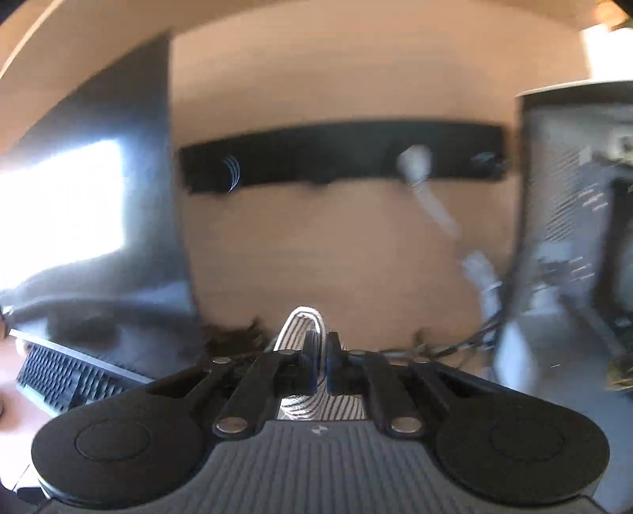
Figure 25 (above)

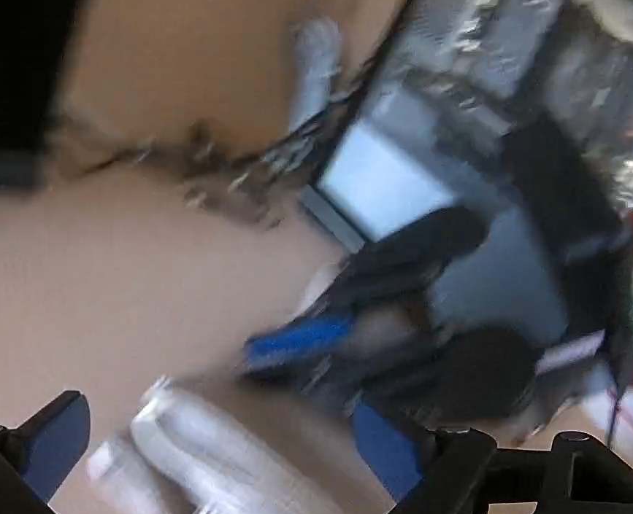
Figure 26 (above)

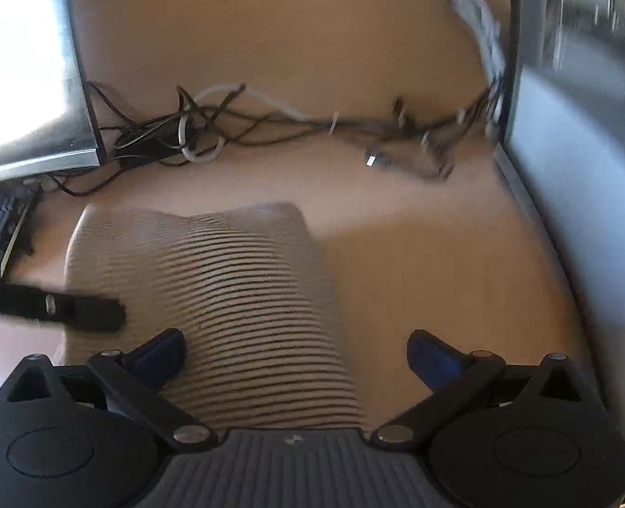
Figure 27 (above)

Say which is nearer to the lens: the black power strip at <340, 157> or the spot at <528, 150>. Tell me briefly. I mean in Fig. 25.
Going with the spot at <528, 150>.
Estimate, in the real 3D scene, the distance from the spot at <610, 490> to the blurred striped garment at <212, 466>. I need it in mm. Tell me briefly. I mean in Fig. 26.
My estimate is 198 mm.
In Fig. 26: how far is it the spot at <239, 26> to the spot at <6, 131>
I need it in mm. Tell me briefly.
Straight line: 341 mm.
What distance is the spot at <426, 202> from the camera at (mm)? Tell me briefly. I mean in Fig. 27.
It's roughly 307 mm from the lens.
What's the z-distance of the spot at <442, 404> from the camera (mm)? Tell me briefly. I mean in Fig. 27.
Maybe 66 mm.
